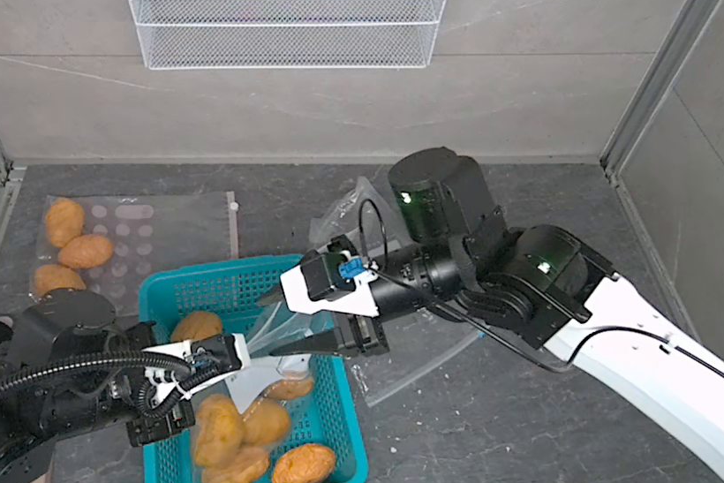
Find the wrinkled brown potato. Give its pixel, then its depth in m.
(65, 216), 1.085 m
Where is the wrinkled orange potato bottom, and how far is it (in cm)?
(305, 467), 80.9 cm
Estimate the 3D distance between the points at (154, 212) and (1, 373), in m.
0.69
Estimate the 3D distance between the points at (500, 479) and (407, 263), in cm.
48.4
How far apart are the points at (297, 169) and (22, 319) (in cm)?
82.4
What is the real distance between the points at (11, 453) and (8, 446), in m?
0.009
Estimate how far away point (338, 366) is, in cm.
85.0
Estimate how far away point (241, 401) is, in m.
0.78
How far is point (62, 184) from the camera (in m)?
1.21
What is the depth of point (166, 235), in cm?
112.9
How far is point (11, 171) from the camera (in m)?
1.26
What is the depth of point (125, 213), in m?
1.15
